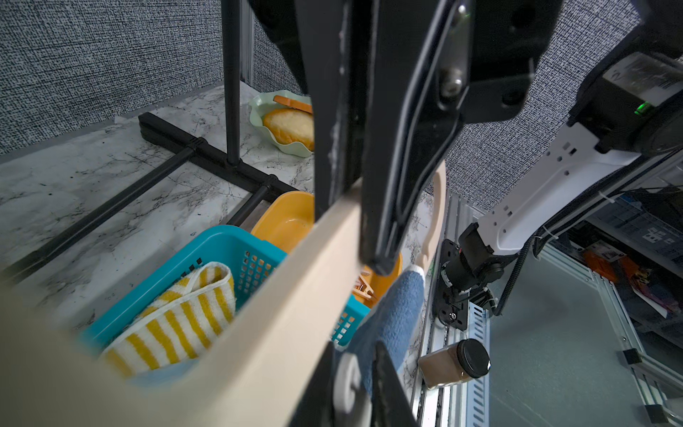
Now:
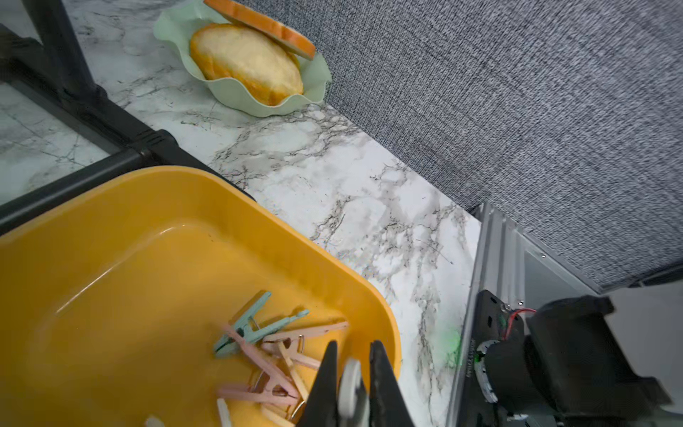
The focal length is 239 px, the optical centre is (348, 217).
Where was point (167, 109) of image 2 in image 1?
[258, 161]
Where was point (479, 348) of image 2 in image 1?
[443, 265]
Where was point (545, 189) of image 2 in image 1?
[479, 177]
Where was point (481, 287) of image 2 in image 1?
[445, 238]
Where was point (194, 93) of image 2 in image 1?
[266, 149]
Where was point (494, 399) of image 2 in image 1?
[450, 284]
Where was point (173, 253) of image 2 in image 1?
[291, 232]
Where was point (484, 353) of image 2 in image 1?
[445, 266]
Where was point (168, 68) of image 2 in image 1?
[248, 135]
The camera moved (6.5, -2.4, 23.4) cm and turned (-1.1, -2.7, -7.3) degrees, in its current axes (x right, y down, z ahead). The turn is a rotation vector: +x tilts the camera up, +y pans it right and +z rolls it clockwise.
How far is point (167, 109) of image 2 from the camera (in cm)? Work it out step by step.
Match in image 1: (258, 161)
Lens distortion: small
With the camera's turn undone = (258, 161) rotated by (1.1, 2.7, 7.3) degrees = (278, 147)
Disparity in x = 278 − 167 = 111 px
Pixels from centre = 278 − 348 = -70 px
Depth = (focal length × move right − pixels from centre × move ahead) / disparity = (239 × 6.5 − (-70) × 23.4) / 111 = (1553.5 − (-1638)) / 111 = 3191.5 / 111 = 28.8 cm
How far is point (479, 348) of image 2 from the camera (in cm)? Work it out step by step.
Match in image 1: (443, 265)
Lens distortion: small, but non-square pixels can throw off triangulation
Depth ≈ 26.9 cm
